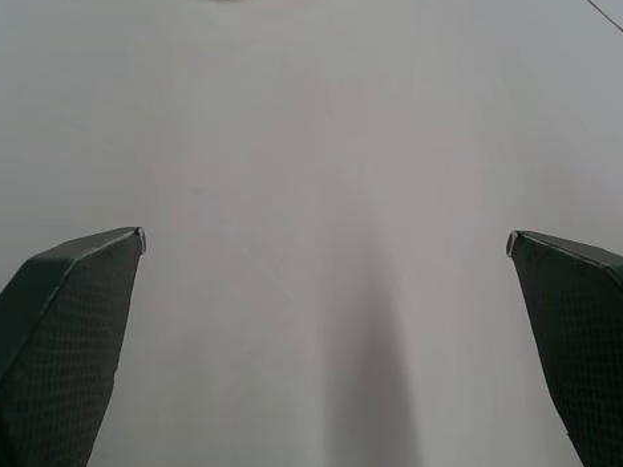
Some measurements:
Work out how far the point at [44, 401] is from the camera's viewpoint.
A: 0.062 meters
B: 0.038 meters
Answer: A
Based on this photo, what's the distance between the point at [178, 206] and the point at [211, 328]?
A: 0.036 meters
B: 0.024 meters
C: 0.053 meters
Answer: A
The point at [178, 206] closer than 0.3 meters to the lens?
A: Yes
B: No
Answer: A
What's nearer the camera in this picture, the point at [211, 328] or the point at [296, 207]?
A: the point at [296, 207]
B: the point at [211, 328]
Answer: B
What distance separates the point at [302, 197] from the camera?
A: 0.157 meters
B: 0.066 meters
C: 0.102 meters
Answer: A
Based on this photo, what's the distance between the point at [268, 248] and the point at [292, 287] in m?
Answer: 0.013 meters
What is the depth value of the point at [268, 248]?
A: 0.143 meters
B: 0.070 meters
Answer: A
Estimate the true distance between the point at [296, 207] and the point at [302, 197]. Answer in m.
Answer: 0.005 meters
